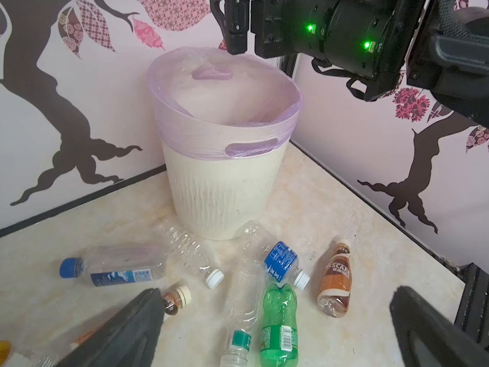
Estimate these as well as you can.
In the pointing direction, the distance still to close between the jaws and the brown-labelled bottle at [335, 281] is 26 centimetres.
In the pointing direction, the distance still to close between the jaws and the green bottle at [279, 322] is 19 centimetres.
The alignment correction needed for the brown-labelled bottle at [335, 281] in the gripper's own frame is 12 centimetres to the right and 31 centimetres down.
